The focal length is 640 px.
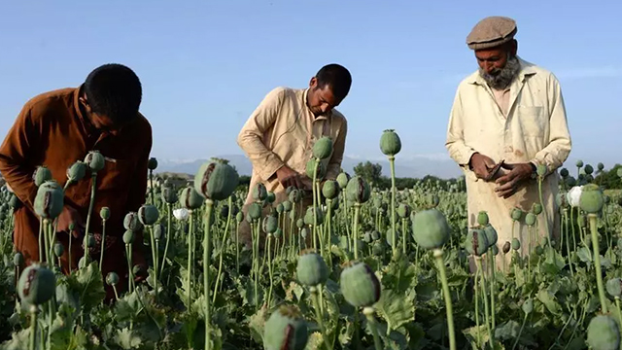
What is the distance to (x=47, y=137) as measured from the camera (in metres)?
3.40

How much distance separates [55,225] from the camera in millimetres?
2191

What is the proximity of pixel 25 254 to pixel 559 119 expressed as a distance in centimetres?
346

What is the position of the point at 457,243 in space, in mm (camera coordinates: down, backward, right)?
(674, -6320, 1438)

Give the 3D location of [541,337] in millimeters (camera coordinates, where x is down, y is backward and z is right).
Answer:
(650, -2568, 922)

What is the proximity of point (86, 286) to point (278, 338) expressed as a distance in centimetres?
129

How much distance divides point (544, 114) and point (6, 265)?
3.55 meters

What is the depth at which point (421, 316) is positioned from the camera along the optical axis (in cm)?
240

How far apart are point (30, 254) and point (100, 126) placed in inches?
34.3

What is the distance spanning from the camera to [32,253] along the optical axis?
139 inches

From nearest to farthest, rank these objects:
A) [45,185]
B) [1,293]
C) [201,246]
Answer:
[45,185], [1,293], [201,246]

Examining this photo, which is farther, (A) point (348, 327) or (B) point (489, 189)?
(B) point (489, 189)

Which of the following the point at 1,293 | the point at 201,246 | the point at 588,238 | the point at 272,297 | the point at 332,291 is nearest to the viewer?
the point at 332,291

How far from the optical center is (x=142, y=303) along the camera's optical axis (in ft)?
7.00

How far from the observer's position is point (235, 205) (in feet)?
15.1

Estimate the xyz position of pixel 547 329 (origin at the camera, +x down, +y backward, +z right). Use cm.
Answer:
(62, -260, 96)

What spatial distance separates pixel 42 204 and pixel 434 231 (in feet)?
3.32

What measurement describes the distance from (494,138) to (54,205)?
3.42 metres

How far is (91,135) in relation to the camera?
136 inches

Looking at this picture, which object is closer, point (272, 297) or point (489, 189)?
point (272, 297)

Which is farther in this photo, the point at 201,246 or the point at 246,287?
the point at 201,246

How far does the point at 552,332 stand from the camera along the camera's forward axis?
263 centimetres

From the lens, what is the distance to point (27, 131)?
3314 millimetres
